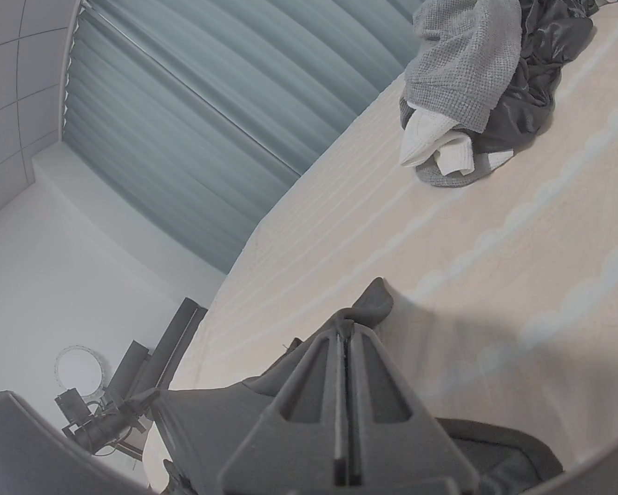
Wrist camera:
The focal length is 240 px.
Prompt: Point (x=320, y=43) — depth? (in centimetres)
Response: 104.7 centimetres

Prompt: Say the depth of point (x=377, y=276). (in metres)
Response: 0.255 metres

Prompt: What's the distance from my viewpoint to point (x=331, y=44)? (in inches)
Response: 40.9 inches

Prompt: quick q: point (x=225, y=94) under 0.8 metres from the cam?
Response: No

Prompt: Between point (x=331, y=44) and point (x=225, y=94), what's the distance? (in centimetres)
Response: 76.4 centimetres

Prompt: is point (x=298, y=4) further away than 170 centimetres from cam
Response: No

